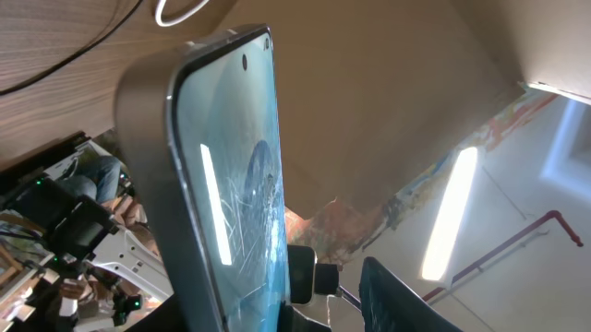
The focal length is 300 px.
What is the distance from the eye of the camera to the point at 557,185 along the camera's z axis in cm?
252.9

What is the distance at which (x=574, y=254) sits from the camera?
2381 mm

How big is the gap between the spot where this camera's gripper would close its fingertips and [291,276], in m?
0.131

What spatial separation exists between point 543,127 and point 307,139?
108.86 inches

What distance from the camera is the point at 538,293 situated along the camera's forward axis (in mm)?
2450

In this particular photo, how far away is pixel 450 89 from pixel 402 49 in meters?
0.198

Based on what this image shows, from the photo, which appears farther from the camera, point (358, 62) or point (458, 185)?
point (458, 185)

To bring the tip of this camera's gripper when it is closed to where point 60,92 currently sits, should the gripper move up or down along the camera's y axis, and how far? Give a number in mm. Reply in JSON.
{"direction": "up", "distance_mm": 130}

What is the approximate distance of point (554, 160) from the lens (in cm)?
257.9

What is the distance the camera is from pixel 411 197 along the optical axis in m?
3.021

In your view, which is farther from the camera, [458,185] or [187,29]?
[458,185]

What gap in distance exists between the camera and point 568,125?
255.7 centimetres

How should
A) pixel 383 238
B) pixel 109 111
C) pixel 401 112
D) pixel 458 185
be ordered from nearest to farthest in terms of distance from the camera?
pixel 109 111
pixel 401 112
pixel 458 185
pixel 383 238

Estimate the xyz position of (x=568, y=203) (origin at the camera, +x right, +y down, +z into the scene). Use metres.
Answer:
(2.270, 0.302, 2.468)

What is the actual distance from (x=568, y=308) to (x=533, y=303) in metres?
0.214

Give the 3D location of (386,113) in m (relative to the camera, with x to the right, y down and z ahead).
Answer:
(0.278, -0.164, 0.921)

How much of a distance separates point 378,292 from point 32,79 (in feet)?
1.325

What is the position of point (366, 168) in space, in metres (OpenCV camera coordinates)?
(0.239, 0.004, 1.025)

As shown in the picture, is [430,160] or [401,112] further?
[430,160]

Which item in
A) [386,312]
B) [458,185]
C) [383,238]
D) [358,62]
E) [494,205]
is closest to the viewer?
[386,312]

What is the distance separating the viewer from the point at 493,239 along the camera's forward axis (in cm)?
260.9

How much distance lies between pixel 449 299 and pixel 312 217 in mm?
2230

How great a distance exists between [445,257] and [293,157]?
2.066 metres

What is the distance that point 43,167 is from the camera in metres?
0.467

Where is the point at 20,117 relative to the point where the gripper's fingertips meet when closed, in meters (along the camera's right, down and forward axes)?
(-0.324, -0.092, 0.254)

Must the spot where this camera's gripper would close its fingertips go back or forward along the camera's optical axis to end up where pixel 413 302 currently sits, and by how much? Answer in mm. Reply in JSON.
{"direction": "back", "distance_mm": 32}

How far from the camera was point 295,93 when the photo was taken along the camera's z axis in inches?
35.24
